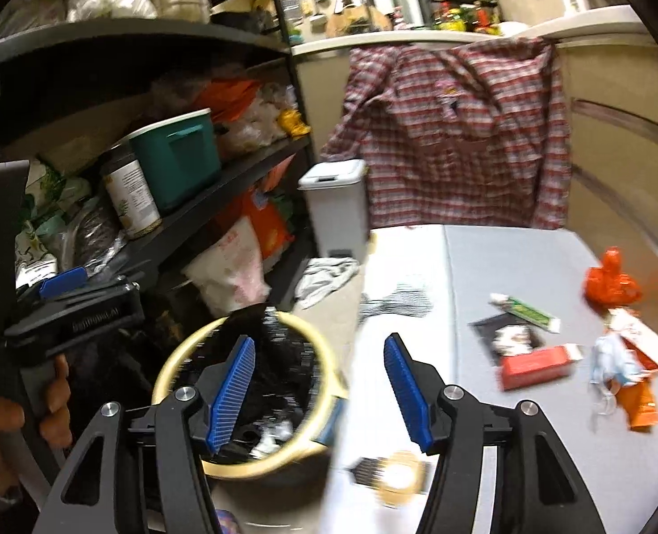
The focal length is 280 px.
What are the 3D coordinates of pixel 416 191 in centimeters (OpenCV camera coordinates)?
(34.4, -29.5, 101.1)

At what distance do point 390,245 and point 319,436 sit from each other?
342 millimetres

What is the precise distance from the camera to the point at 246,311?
0.406 meters

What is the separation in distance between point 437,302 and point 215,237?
484mm

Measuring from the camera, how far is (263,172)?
65.3 cm

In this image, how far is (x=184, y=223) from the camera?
40.4cm

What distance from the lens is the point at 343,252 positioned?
39.47 inches

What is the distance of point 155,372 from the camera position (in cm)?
45.7

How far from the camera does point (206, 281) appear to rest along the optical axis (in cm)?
54.1

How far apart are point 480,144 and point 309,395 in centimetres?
84.3

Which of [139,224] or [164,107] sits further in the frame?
[164,107]

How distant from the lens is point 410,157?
0.938 m

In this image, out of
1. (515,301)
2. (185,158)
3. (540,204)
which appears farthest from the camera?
(540,204)

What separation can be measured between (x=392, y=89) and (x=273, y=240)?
674 mm

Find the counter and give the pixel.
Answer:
[519, 267]

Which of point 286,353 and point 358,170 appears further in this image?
point 358,170

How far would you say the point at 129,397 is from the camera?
0.378m

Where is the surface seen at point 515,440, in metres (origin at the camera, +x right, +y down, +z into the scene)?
(0.054, 0.049, 0.053)
